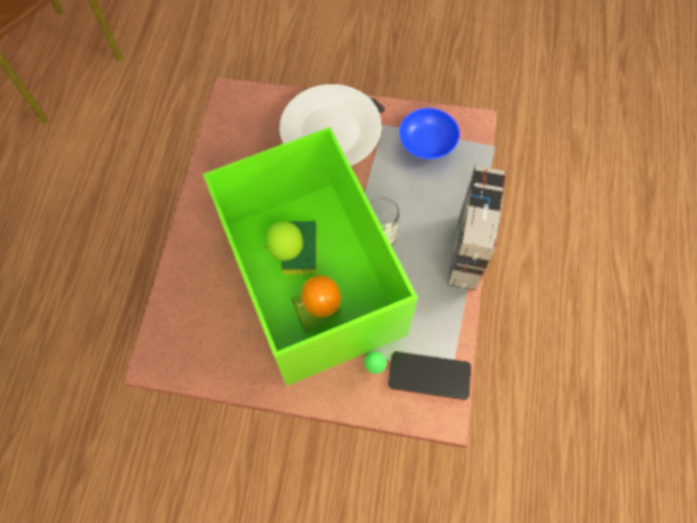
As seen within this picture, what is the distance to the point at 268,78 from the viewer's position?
2556 mm

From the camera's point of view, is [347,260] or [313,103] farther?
[313,103]

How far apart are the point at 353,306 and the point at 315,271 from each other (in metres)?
0.107

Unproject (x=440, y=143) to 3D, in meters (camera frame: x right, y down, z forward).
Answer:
(0.208, -0.267, 1.529)

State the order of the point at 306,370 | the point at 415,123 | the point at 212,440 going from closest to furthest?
the point at 306,370 → the point at 415,123 → the point at 212,440

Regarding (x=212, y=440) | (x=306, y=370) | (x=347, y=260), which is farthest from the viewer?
(x=212, y=440)

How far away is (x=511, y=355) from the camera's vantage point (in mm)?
2136

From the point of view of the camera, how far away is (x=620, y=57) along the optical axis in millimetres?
2575

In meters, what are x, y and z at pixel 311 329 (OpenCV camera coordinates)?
(-0.073, 0.131, 1.320)

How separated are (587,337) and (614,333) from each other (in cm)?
8.4

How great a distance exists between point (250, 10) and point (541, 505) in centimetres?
207.0

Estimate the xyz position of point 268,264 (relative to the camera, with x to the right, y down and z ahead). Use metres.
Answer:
(-0.168, 0.006, 1.419)

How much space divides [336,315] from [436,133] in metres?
0.499

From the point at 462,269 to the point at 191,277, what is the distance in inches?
21.95

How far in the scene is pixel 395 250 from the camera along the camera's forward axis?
4.701 ft

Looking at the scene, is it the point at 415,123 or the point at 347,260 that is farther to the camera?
the point at 415,123

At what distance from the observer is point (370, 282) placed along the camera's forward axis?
1402 mm

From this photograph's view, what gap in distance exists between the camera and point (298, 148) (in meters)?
1.304

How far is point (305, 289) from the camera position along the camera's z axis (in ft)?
4.107

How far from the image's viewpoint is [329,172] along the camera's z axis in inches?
56.59

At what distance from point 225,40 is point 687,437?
82.75 inches

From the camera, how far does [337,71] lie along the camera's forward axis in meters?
2.565
